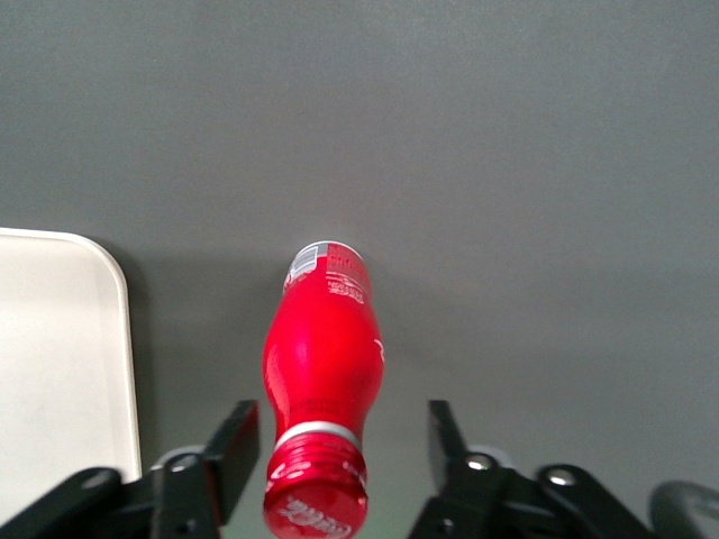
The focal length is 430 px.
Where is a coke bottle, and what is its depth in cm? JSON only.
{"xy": [322, 371], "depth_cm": 15.2}
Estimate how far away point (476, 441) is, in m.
0.33
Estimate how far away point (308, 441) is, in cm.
12.4
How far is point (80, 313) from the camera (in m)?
0.28
